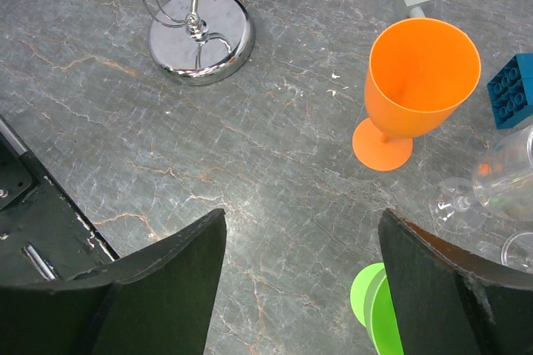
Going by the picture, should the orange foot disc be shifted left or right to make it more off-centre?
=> right
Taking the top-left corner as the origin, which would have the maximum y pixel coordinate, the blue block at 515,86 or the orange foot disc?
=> the orange foot disc
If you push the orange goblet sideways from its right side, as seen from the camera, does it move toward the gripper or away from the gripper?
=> toward the gripper
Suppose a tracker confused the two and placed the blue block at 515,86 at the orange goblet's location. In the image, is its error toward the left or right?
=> left
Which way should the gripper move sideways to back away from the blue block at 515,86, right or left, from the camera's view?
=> left
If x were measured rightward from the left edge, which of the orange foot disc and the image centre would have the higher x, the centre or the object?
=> the object
